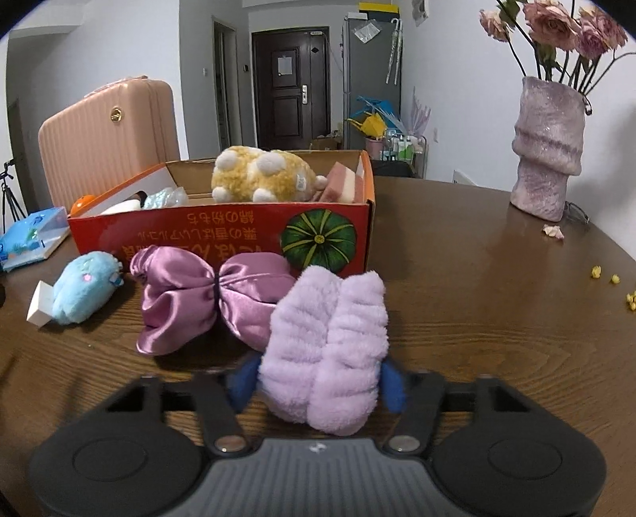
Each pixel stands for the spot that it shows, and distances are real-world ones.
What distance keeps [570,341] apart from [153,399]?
27.9cm

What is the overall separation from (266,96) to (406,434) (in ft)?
16.112

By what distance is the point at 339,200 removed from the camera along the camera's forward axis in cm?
22.1

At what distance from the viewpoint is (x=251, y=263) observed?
0.604 feet

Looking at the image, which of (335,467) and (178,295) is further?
(178,295)

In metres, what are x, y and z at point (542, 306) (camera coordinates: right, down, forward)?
(0.207, 0.018, 0.216)

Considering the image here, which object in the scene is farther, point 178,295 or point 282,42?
point 282,42

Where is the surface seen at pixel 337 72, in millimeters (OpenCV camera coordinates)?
(283, -3238, 3600)

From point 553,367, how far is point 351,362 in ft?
0.539

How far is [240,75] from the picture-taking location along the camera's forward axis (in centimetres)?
325.2

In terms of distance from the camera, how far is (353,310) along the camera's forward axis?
0.498 ft

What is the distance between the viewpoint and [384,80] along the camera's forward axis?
228.7 centimetres

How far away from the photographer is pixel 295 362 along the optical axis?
5.15 inches

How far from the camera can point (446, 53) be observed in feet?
3.712

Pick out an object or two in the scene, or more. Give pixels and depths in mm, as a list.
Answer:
- red cardboard box (223, 235): 230 mm
- lilac fluffy headband (330, 350): 133 mm
- brown counter (497, 298): 228 mm
- pink striped sponge-like block (346, 187): 238 mm

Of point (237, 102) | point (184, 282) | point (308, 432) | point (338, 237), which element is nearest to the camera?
point (308, 432)

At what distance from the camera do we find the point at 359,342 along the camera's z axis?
13.5cm

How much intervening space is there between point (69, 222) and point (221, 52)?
384.4 centimetres
